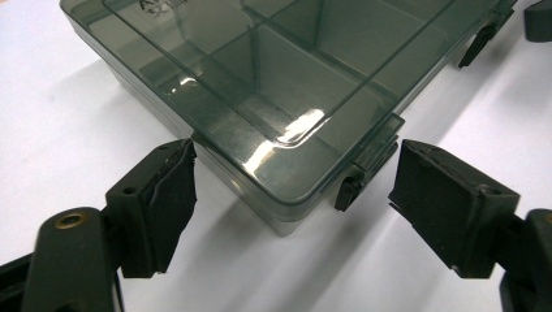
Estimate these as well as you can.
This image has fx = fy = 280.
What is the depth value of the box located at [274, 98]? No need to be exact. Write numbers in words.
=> ten centimetres
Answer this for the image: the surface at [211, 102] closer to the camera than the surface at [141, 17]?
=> yes
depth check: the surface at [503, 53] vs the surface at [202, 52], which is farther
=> the surface at [503, 53]
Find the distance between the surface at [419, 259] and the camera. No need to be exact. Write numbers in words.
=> eleven centimetres
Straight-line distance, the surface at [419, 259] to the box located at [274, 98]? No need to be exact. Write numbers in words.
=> eight centimetres
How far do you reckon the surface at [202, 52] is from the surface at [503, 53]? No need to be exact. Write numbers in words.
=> eighteen centimetres
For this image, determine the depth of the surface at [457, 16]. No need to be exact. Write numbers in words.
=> twelve centimetres
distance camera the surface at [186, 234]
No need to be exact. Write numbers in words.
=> twelve centimetres
